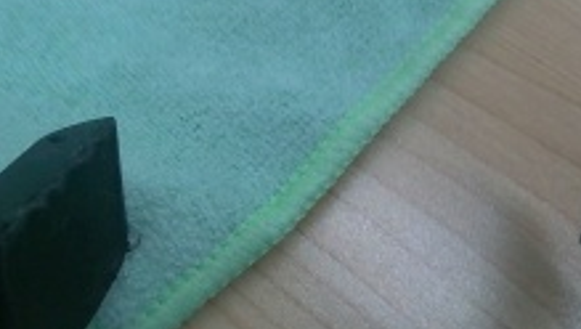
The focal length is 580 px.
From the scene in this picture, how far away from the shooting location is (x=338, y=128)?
123 millimetres

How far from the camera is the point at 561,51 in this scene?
0.424ft

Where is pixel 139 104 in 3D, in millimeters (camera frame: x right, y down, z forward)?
(-33, -13, 125)

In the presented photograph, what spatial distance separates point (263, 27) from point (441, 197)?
5.5 centimetres

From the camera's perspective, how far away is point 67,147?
0.081m

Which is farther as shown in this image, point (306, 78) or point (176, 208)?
point (306, 78)

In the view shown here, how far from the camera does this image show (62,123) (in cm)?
11.0

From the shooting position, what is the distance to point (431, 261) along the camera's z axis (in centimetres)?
11.3

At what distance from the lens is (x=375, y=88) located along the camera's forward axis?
0.415 feet

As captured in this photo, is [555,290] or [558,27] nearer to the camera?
[555,290]

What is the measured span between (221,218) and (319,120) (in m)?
0.029

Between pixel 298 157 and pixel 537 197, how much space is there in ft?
0.162

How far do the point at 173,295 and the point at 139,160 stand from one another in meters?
0.026

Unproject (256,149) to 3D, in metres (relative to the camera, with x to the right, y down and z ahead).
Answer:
(-0.007, -0.003, 0.121)

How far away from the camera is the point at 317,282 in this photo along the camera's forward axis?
0.112 meters

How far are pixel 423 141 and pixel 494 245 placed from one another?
0.025 meters

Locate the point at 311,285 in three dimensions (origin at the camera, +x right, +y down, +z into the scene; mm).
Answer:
(4, 23, 112)

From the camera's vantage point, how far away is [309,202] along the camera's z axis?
11.7 cm

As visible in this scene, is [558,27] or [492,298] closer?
[492,298]

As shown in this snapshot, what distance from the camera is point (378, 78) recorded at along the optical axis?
0.418 ft

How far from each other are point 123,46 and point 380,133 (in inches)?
2.43
